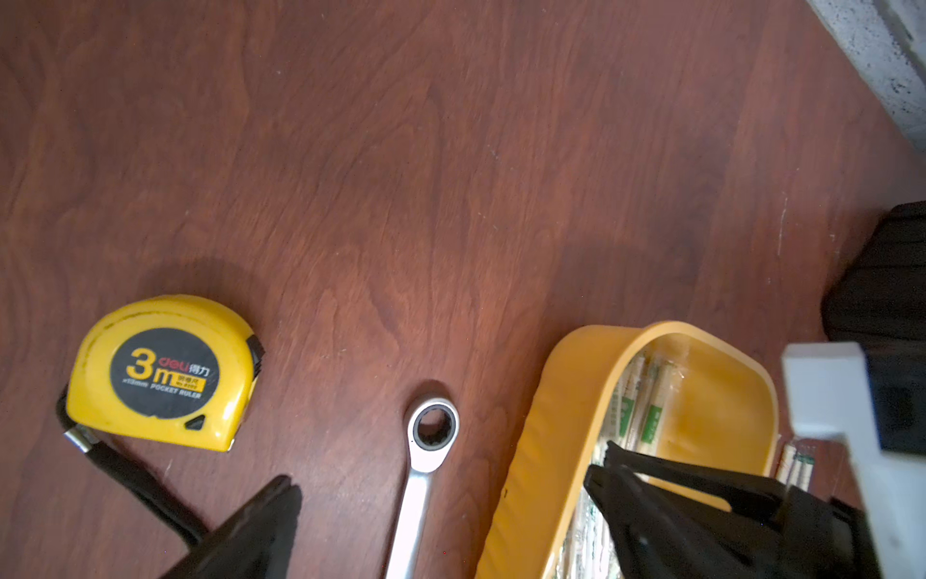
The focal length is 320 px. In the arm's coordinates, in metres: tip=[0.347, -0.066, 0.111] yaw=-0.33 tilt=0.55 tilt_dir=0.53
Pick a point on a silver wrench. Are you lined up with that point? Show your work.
Silver wrench: pixel (425, 450)
Where the gripper would land: (394, 377)
Offset right in the image ~ 0.015 m
Offset up in the image ~ -0.038 m
Image right, in the arm's axes = (cos(yaw), sin(yaw)) = (cos(-0.33), sin(-0.33)) = (0.946, -0.324)
Image up, in the arm's axes = (-sin(yaw), cos(yaw)) = (0.324, 0.946)
Move = offset right * image right + offset up * image up = 0.015 * (0.946, -0.324) + (-0.038) * (0.324, 0.946) = (0.002, -0.041) m
Goal = tip + move = (0.347, -0.066) + (0.002, -0.041) = (0.349, -0.107) m
Distance to move = sqrt(0.002**2 + (-0.041)**2) = 0.041 m
Lined up (within 0.02 m)? 0.041 >= 0.02, so no
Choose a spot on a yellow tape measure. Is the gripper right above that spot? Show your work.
Yellow tape measure: pixel (159, 371)
Where the gripper would land: (394, 377)
Offset right in the image ~ -0.095 m
Offset up in the image ~ 0.021 m
Image right, in the arm's axes = (cos(yaw), sin(yaw)) = (cos(-0.33), sin(-0.33)) = (0.946, -0.324)
Image up, in the arm's axes = (-sin(yaw), cos(yaw)) = (0.324, 0.946)
Move = offset right * image right + offset up * image up = -0.095 * (0.946, -0.324) + 0.021 * (0.324, 0.946) = (-0.083, 0.051) m
Goal = tip + move = (0.347, -0.066) + (-0.083, 0.051) = (0.264, -0.015) m
Distance to move = sqrt((-0.083)**2 + 0.051**2) = 0.097 m
Lined up (within 0.02 m)? 0.097 >= 0.02, so no
